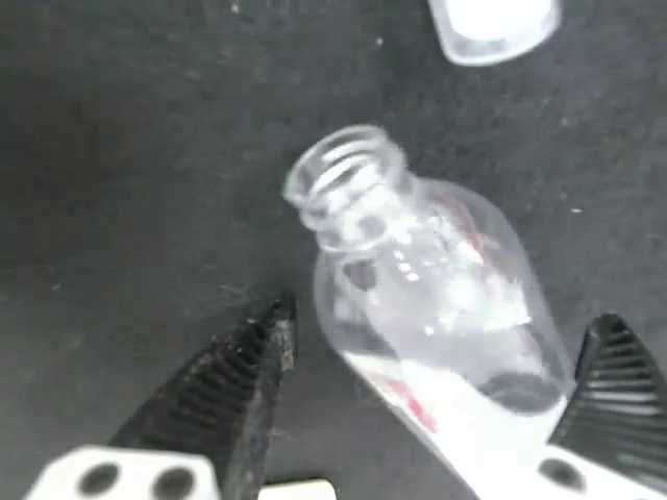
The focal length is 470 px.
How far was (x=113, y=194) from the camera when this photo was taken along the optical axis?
0.094m

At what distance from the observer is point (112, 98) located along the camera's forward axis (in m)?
0.082

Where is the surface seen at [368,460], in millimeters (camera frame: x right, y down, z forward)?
(17, 92, 202)

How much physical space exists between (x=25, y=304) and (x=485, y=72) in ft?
0.366

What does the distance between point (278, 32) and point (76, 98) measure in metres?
0.036

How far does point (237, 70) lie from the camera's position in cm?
8.4

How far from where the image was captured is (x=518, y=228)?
0.128 m

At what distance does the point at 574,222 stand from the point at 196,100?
0.105 meters

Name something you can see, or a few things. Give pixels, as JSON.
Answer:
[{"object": "topless bottle", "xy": [439, 272]}]

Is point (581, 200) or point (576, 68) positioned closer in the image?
point (576, 68)

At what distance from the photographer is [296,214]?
4.25 inches

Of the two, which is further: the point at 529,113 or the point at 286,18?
the point at 529,113

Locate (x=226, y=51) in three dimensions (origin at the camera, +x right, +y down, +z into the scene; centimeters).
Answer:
(-1.7, -3.3, 8.1)

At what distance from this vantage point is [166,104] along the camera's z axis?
8.5 centimetres

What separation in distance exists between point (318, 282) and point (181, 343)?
0.042 meters

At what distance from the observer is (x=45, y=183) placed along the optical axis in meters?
0.090

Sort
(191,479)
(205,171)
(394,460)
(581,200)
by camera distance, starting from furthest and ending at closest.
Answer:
(394,460)
(581,200)
(205,171)
(191,479)

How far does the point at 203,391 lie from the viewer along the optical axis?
0.095 metres
